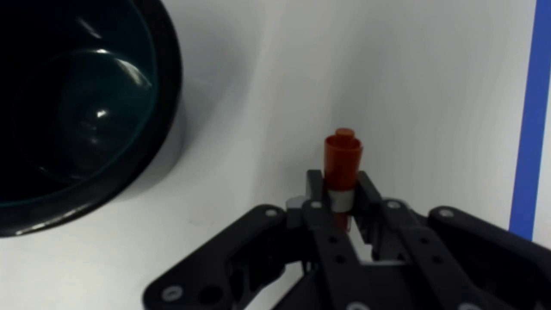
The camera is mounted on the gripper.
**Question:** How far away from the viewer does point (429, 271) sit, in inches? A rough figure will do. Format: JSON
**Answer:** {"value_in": 3}

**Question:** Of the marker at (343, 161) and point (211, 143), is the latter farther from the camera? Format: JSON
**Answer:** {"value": true}

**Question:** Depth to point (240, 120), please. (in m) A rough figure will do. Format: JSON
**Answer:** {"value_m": 0.21}

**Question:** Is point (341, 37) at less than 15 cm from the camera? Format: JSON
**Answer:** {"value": false}

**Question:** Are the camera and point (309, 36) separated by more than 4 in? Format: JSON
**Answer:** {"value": true}

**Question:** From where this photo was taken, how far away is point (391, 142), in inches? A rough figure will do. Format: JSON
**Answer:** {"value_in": 9}

